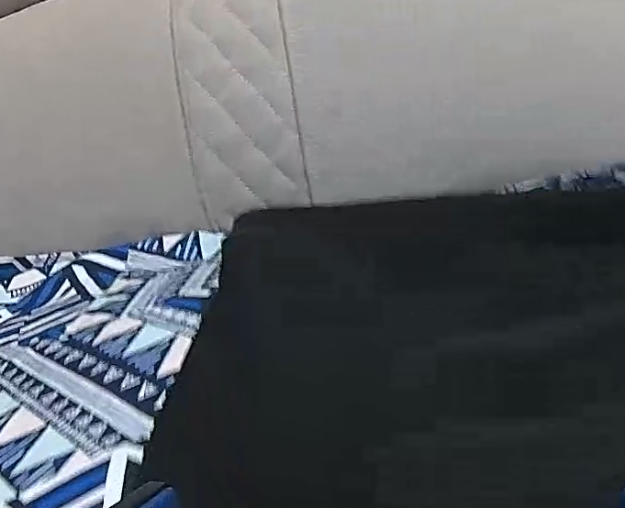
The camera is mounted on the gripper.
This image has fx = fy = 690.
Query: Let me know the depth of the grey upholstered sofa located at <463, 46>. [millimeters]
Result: 484 millimeters
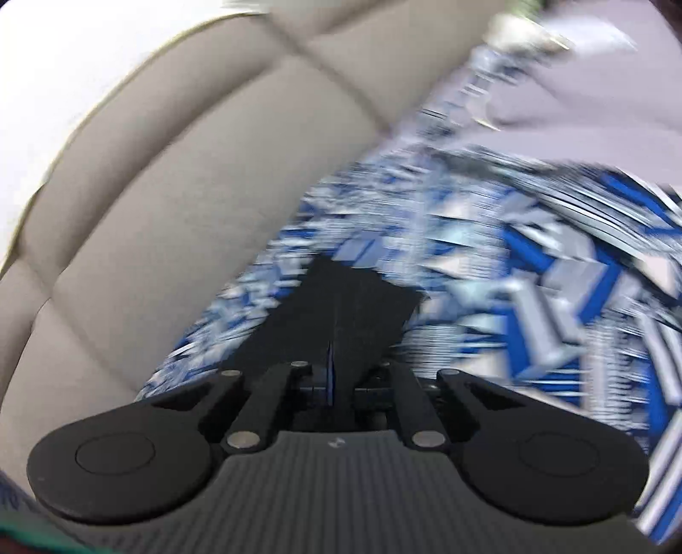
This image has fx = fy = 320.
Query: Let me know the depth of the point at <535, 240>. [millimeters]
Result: 169 millimeters
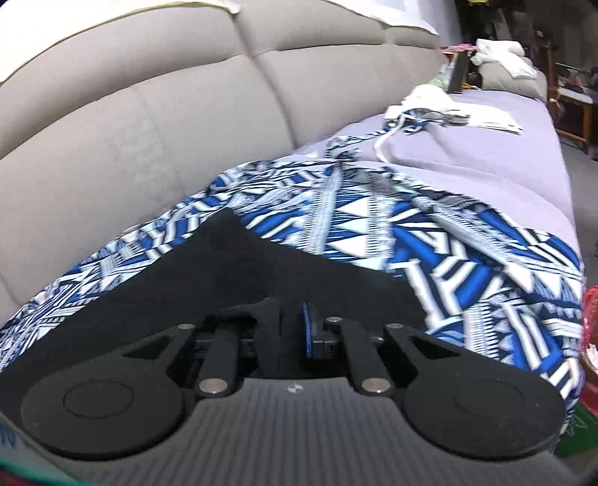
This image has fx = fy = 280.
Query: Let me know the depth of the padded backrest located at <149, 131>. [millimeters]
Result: 387 millimeters
